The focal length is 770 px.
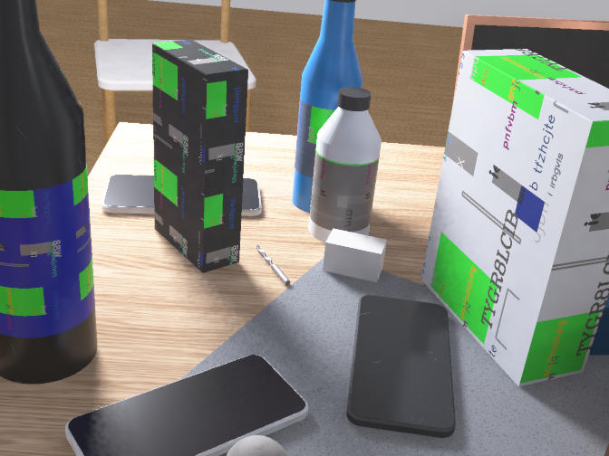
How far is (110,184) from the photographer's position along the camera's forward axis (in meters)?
0.797

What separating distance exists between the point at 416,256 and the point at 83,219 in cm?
34.1

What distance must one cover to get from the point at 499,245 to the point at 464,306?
77 millimetres

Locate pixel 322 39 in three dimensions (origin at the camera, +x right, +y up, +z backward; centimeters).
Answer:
(1.7, 17.9, -72.7)

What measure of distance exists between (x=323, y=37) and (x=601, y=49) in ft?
1.058

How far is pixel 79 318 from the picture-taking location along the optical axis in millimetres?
532

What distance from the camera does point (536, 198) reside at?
0.530 meters

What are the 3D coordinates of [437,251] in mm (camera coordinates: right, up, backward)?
(115, -21, -663)

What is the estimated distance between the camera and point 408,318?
0.626 m

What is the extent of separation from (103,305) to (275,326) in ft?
0.460

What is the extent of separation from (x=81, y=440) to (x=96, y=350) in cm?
10.0

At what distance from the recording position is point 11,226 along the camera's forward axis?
476 mm

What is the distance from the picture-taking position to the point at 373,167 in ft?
2.342

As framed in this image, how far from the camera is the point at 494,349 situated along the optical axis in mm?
597

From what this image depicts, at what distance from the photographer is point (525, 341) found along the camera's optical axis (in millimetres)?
559

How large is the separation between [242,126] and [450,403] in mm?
275

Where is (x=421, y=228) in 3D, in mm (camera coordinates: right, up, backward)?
(121, 0, -785)

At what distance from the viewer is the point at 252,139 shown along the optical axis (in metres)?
0.954
